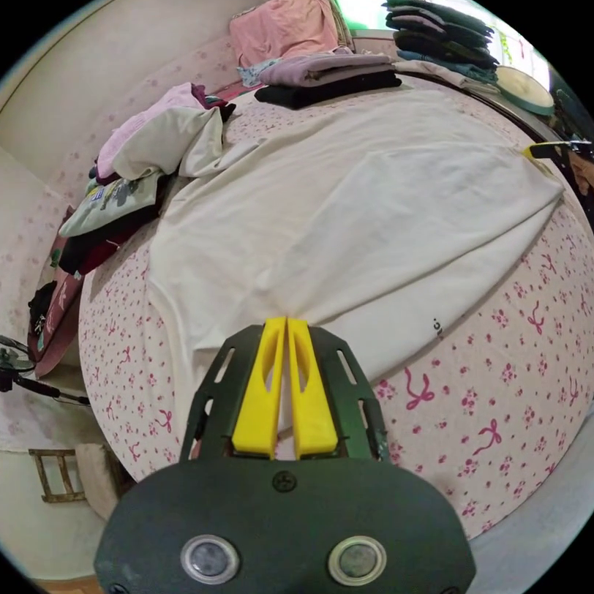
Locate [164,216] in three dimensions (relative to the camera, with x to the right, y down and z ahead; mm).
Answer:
(-214, -137, 283)

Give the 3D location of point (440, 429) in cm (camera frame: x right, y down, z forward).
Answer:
(10.9, 9.4, 11.1)

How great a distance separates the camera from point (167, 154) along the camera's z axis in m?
0.280

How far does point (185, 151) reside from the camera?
29.7 centimetres

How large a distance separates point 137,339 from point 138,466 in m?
0.171

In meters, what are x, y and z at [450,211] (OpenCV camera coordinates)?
(0.157, -0.092, 0.169)

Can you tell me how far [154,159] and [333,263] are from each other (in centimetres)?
37.7

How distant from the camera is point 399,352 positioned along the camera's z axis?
13.2 centimetres

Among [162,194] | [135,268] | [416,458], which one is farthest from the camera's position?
[162,194]

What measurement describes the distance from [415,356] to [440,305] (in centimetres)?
4.3

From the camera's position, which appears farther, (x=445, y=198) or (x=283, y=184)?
(x=283, y=184)

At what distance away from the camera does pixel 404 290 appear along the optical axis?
0.150 metres

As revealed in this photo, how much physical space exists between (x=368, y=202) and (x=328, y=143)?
0.544 feet

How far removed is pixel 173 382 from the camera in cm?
18.1

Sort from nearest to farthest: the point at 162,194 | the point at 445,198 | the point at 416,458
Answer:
1. the point at 416,458
2. the point at 445,198
3. the point at 162,194

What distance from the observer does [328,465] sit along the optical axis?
4.4 cm

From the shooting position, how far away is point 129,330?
0.760 feet

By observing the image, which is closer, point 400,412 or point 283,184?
point 400,412

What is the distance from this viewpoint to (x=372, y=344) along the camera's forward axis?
0.140 meters

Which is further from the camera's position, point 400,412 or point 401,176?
point 401,176

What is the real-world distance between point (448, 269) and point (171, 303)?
0.927 ft

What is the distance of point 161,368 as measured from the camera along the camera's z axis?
0.191m

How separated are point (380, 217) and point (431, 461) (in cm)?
20.9
